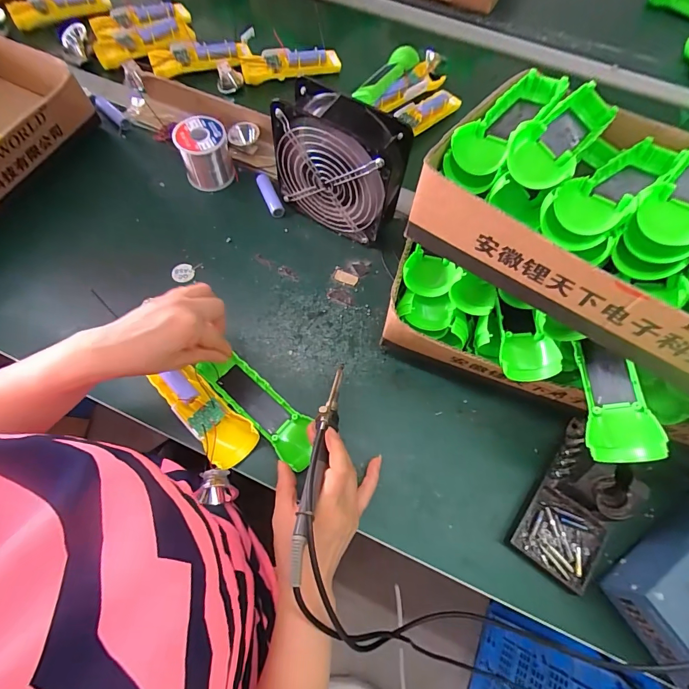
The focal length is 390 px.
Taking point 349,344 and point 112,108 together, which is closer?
point 349,344

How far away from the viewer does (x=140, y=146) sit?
1.970ft

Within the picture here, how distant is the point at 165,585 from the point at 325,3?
1.04 meters

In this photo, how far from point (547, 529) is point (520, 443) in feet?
0.28

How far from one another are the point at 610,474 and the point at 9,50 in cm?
89.9

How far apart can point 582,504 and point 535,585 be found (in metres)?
0.09

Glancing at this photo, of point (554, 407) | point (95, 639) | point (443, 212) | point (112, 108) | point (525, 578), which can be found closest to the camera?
point (95, 639)

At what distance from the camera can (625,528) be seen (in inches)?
15.70

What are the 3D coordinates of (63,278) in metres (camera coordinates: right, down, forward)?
(-0.474, -0.112, 0.650)

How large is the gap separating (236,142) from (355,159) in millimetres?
246

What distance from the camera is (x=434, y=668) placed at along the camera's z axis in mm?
1005

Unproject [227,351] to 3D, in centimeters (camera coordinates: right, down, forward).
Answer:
(-12.1, 0.7, 39.8)

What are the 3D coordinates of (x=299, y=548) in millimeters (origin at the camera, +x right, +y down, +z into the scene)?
(-35, 154, 292)

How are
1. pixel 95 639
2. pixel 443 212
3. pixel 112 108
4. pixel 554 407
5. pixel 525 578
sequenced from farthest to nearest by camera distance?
pixel 112 108 > pixel 554 407 > pixel 525 578 > pixel 443 212 > pixel 95 639

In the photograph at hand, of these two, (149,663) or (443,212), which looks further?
(443,212)

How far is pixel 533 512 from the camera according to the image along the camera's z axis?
0.39 metres

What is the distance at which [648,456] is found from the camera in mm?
311

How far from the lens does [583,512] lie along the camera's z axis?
0.39m

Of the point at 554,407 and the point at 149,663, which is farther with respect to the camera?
the point at 554,407

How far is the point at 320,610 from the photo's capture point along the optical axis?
0.974 ft

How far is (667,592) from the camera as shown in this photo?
1.017 ft

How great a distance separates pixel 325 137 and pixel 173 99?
1.124ft

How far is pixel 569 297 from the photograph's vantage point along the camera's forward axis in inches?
11.85
